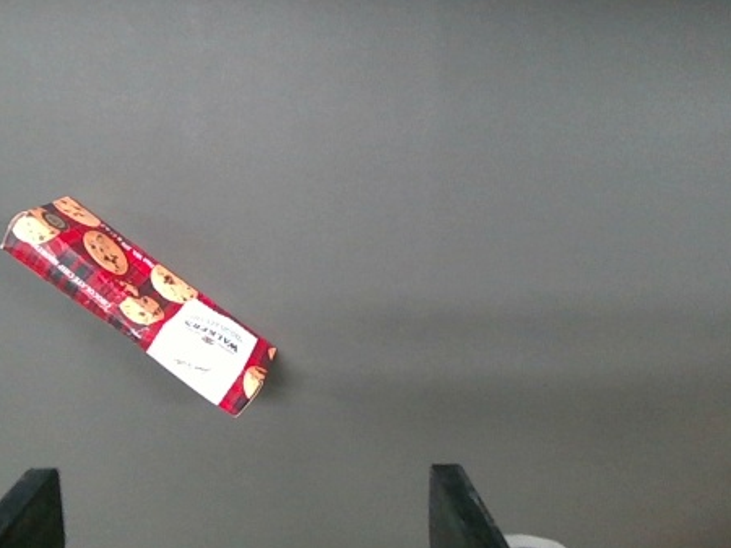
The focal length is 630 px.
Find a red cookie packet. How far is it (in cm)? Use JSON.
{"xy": [60, 238], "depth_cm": 49.0}
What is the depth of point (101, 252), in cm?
50.8
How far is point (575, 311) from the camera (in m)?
0.560
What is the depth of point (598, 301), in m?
0.559
